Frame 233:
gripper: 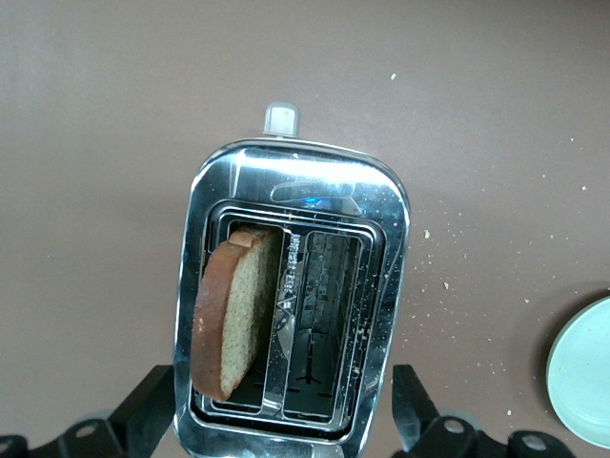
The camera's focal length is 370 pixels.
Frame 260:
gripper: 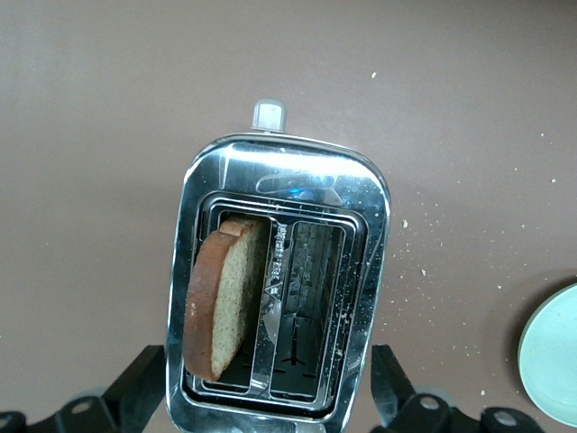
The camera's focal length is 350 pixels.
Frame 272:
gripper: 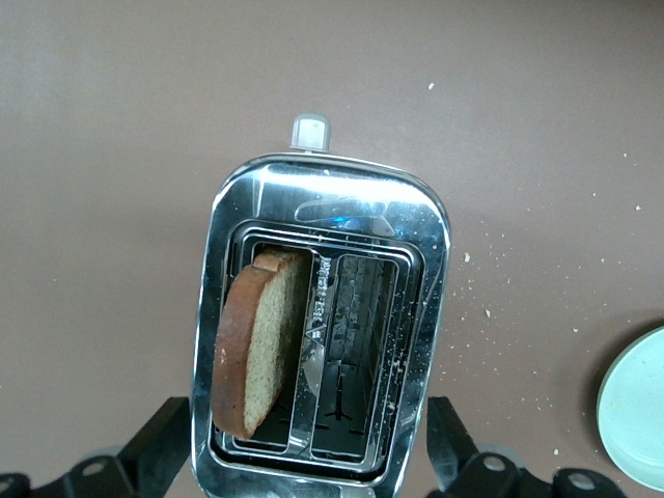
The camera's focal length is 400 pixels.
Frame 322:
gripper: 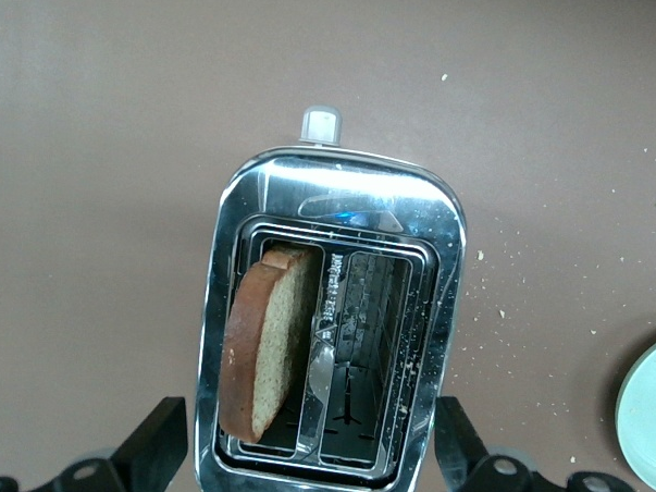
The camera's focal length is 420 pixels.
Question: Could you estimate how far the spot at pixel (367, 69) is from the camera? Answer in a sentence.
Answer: The spot at pixel (367, 69) has a depth from the camera of 401 mm.

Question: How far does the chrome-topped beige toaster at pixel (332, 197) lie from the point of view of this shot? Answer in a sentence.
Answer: The chrome-topped beige toaster at pixel (332, 197) is at a depth of 238 mm.

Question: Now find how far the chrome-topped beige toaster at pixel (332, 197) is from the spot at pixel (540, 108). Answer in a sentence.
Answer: Measured in 3D, the distance from the spot at pixel (540, 108) to the chrome-topped beige toaster at pixel (332, 197) is 279 mm.

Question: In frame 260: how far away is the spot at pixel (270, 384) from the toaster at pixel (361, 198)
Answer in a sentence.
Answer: Between the toaster at pixel (361, 198) and the spot at pixel (270, 384), the distance is 162 mm.

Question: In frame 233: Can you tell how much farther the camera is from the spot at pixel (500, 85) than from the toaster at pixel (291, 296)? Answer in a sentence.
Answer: Measured from the camera, the spot at pixel (500, 85) sits behind the toaster at pixel (291, 296) by 147 mm.

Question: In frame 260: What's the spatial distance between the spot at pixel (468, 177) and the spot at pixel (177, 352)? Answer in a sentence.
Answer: The 3D distance between the spot at pixel (468, 177) and the spot at pixel (177, 352) comes to 366 mm.

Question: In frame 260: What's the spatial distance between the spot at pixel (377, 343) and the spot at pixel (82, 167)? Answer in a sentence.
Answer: The distance separating the spot at pixel (377, 343) and the spot at pixel (82, 167) is roughly 429 mm.

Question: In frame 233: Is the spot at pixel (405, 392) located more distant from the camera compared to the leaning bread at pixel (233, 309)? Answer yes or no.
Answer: no

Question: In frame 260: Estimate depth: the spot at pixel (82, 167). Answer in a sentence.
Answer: From where the picture was taken, the spot at pixel (82, 167) is about 421 mm away.

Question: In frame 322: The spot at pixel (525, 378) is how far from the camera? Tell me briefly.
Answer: The spot at pixel (525, 378) sits 440 mm from the camera.

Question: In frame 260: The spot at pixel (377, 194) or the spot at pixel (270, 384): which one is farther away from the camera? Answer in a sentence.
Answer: Checking the spot at pixel (377, 194) against the spot at pixel (270, 384), the farther from the camera turns out to be the spot at pixel (270, 384).

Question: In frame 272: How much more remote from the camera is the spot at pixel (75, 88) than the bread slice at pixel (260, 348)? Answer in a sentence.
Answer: The depth gap between the bread slice at pixel (260, 348) and the farther spot at pixel (75, 88) is 179 mm.

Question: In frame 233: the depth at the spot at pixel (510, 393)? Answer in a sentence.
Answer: Along the camera's viewing axis, the spot at pixel (510, 393) is 455 mm out.

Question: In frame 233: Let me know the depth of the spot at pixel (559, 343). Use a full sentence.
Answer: The distance from the camera to the spot at pixel (559, 343) comes out to 424 mm.

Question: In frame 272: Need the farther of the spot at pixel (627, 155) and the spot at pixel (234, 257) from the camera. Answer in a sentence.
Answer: As for the spot at pixel (627, 155) and the spot at pixel (234, 257), the farther away is the spot at pixel (627, 155).

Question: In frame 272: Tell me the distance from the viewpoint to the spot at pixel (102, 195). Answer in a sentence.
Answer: The image puts the spot at pixel (102, 195) at a depth of 421 mm.

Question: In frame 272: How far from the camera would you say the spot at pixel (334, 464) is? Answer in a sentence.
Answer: As far as I can tell, the spot at pixel (334, 464) is 266 mm from the camera.

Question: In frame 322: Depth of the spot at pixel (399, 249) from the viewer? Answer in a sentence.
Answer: The camera is separated from the spot at pixel (399, 249) by 242 mm.

